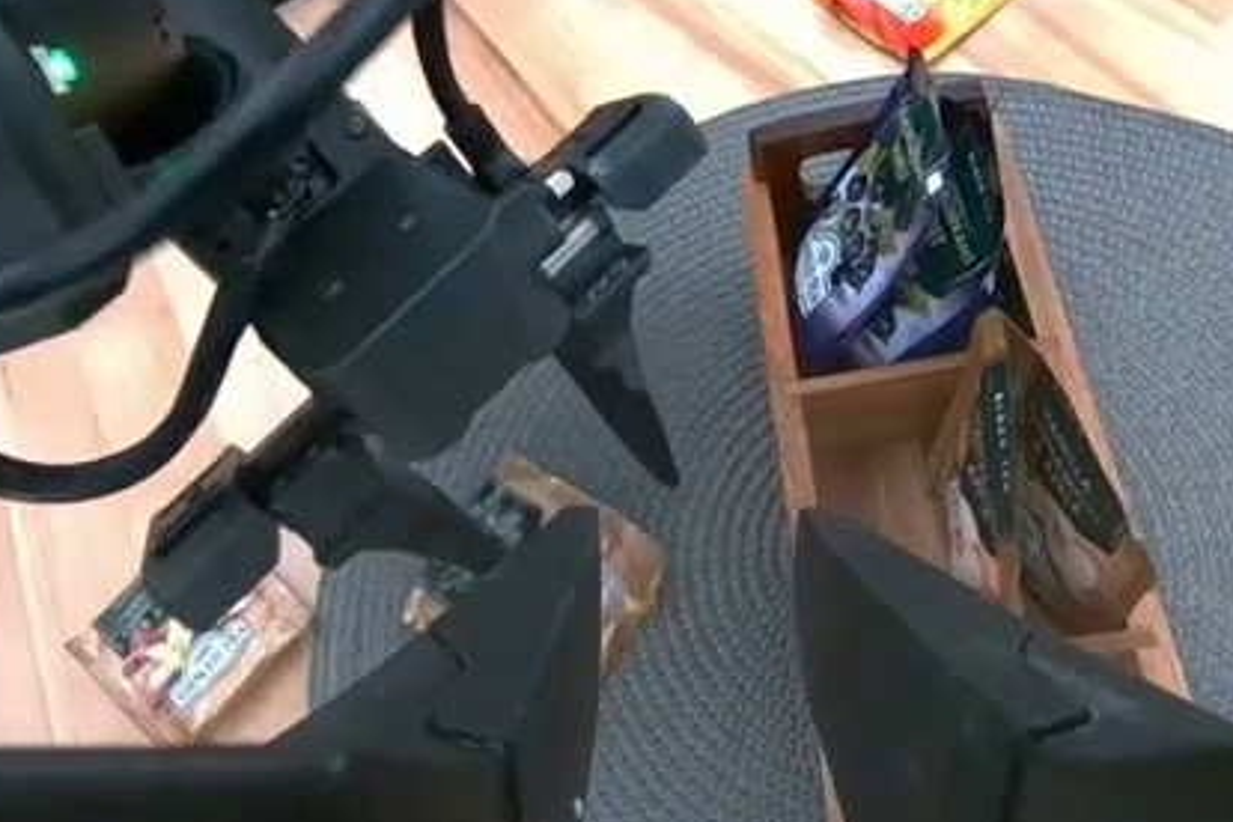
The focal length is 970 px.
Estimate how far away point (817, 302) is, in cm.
26.8
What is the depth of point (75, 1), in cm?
17.2
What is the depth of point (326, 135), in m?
0.22
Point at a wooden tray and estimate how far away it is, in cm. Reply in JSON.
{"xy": [856, 418], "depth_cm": 27.1}
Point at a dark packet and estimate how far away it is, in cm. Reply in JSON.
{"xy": [877, 209], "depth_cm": 26.1}
